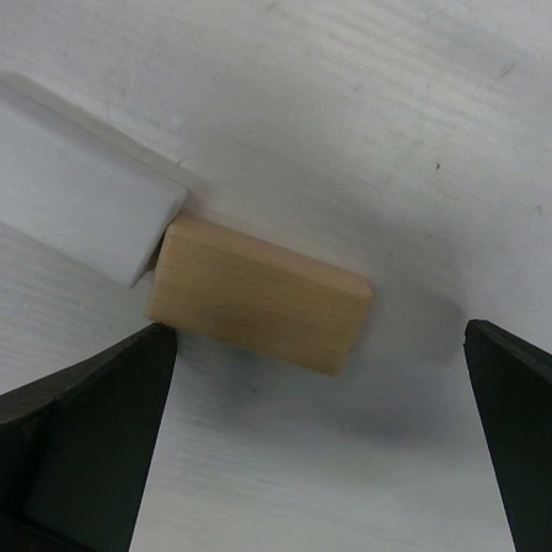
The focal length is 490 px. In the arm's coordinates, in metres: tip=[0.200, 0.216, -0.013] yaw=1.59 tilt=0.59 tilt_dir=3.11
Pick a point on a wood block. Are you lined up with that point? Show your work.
Wood block: pixel (257, 294)
Spot straight below the gripper: (323, 322)
Error right in the picture ~ -0.018 m
Error up in the picture ~ 0.014 m
Picture right, in the arm's axes = (cos(yaw), sin(yaw)) = (cos(1.59), sin(1.59)) = (-0.019, 1.000)
Picture up, in the arm's axes = (-sin(yaw), cos(yaw)) = (-1.000, -0.019)
Move = error right * picture right + error up * picture up = -0.018 * (-0.019, 1.000) + 0.014 * (-1.000, -0.019) = (-0.014, -0.018) m
Goal = tip + move = (0.200, 0.216) + (-0.014, -0.018) = (0.186, 0.198) m
Distance to move = sqrt((-0.014)**2 + (-0.018)**2) = 0.023 m
Lined up (within 0.02 m)? 0.023 >= 0.02, so no
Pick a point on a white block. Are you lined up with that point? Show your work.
White block: pixel (60, 197)
Spot straight below the gripper: (323, 322)
Error right in the picture ~ -0.067 m
Error up in the picture ~ 0.041 m
Picture right, in the arm's axes = (cos(yaw), sin(yaw)) = (cos(1.59), sin(1.59)) = (-0.019, 1.000)
Picture up, in the arm's axes = (-sin(yaw), cos(yaw)) = (-1.000, -0.019)
Move = error right * picture right + error up * picture up = -0.067 * (-0.019, 1.000) + 0.041 * (-1.000, -0.019) = (-0.040, -0.068) m
Goal = tip + move = (0.200, 0.216) + (-0.040, -0.068) = (0.160, 0.148) m
Distance to move = sqrt((-0.040)**2 + (-0.068)**2) = 0.079 m
Lined up (within 0.02 m)? 0.079 >= 0.02, so no
